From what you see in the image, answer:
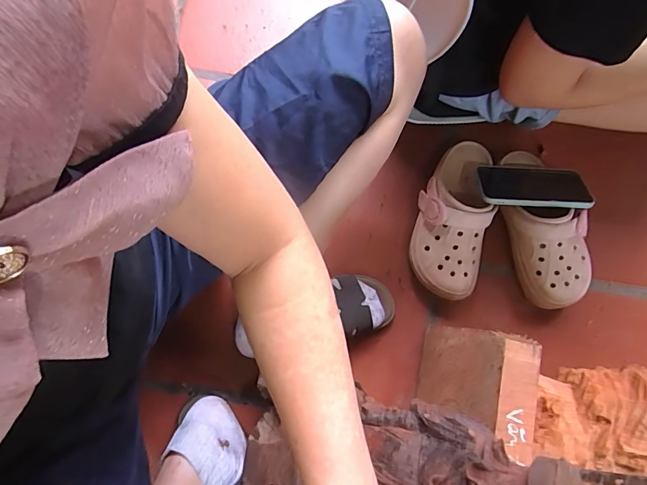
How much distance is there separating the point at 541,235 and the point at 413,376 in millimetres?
274

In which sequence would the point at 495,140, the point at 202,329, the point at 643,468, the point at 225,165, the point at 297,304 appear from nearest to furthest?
the point at 225,165 → the point at 297,304 → the point at 643,468 → the point at 202,329 → the point at 495,140

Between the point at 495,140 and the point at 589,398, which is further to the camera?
the point at 495,140

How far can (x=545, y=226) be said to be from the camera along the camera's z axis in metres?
0.57

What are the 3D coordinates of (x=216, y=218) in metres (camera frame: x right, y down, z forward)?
(-0.060, -0.014, 0.227)

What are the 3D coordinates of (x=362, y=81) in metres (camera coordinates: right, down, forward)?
(0.035, -0.144, 0.361)

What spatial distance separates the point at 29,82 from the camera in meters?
0.12

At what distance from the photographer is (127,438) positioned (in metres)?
0.40

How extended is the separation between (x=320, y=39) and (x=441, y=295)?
0.39 m

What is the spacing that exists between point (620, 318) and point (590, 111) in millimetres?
310

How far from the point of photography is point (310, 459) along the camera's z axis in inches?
10.13

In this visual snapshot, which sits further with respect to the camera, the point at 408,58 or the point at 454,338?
the point at 454,338

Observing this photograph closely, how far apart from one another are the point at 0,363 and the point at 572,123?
721 millimetres

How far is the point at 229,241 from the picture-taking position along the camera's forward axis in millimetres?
251

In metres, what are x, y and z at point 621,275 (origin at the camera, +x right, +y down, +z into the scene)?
(0.482, 0.053, 0.654)

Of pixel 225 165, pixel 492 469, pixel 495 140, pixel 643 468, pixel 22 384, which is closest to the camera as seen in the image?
pixel 22 384

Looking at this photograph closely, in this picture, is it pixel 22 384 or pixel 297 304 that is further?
pixel 297 304

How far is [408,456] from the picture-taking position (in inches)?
14.87

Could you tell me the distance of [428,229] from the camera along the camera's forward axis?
0.60 metres

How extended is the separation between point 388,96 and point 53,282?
32.4 cm

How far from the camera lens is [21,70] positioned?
0.11 m

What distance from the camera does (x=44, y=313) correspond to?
0.17 m

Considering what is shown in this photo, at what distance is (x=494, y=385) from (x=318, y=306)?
0.772 feet
